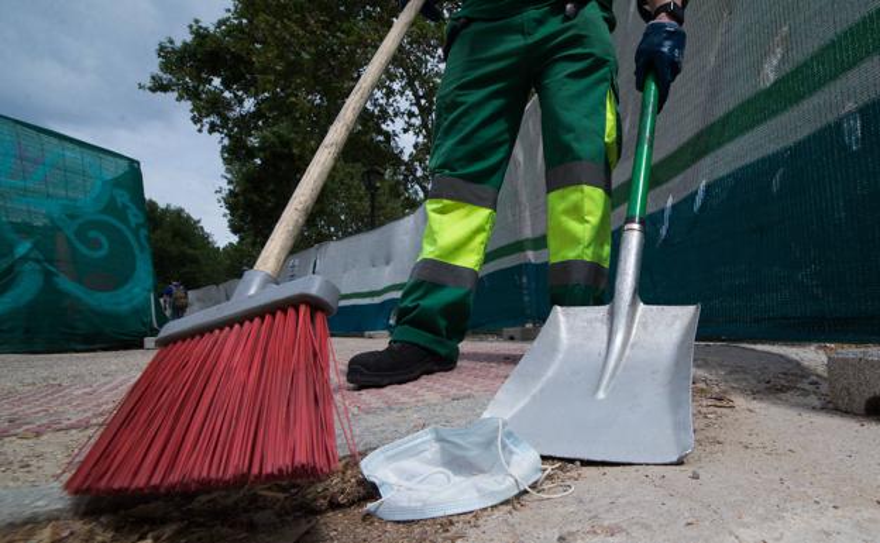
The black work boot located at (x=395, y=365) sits 117.3 centimetres from the camera.
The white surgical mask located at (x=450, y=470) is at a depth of 69.3 centimetres.
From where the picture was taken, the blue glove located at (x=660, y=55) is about 114.9 centimetres away.
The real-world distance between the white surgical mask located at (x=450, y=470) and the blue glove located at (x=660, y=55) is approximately 86.4 centimetres.
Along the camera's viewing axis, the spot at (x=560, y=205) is 120.0 centimetres out.
